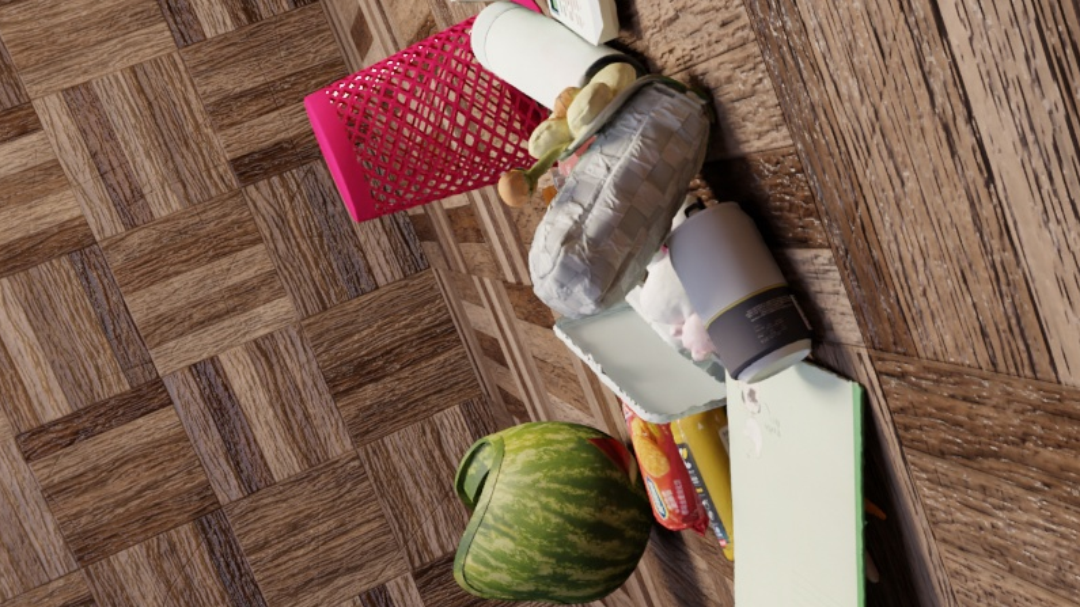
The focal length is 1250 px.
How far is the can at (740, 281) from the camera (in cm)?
85.0
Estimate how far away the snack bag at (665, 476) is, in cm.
121.2
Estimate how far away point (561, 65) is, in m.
0.989
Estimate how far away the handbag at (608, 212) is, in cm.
87.4
